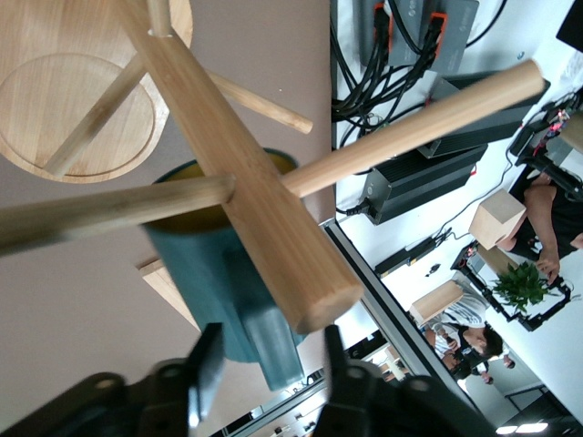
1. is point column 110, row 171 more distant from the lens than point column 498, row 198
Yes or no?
No
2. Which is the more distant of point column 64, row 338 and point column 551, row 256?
Point column 551, row 256
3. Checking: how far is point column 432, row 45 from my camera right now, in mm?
409 mm
